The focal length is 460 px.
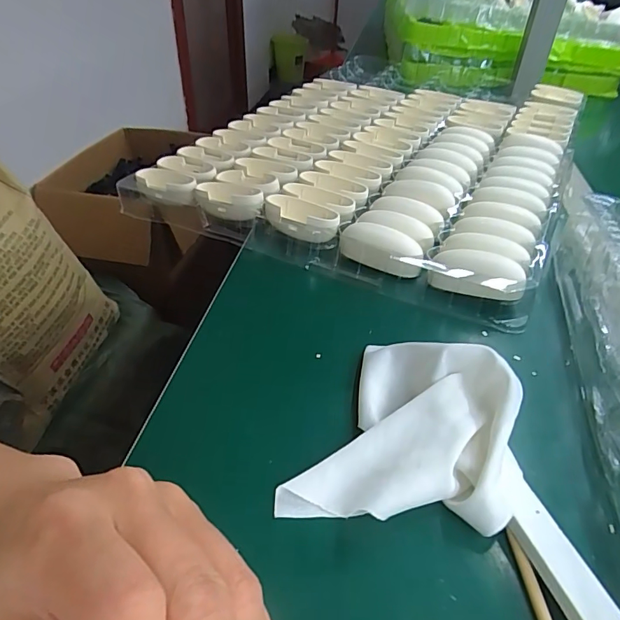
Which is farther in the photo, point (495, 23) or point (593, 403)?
point (495, 23)

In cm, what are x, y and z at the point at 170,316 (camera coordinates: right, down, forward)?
(-36.2, 1.7, 118.8)

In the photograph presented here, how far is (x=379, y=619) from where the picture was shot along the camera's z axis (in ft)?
0.614

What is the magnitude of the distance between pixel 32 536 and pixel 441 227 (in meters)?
0.355

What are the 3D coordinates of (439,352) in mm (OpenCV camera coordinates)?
(74, 25, 262)

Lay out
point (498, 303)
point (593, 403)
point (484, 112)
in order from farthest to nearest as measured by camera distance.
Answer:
point (484, 112), point (498, 303), point (593, 403)

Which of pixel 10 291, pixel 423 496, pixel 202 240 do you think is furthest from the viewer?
pixel 202 240

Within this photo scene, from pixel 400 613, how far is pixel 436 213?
30.6 cm

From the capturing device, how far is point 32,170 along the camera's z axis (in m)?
1.680

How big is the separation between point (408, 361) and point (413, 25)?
0.753 metres

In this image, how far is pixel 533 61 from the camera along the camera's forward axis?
0.736 meters

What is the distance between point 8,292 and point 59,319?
0.118m

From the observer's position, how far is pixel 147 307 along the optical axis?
1.209 metres

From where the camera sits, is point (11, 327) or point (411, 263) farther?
point (11, 327)

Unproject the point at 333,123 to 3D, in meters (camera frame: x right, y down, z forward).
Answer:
(0.030, -0.233, 0.569)

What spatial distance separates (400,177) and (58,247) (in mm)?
720

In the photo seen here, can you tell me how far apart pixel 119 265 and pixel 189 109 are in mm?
1128

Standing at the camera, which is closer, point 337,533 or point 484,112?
point 337,533

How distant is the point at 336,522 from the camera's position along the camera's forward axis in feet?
0.712

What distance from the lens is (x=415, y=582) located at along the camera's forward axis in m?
0.198

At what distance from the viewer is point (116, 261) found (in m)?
1.159

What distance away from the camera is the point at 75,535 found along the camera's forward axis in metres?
0.110

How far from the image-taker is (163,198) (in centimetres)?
44.6
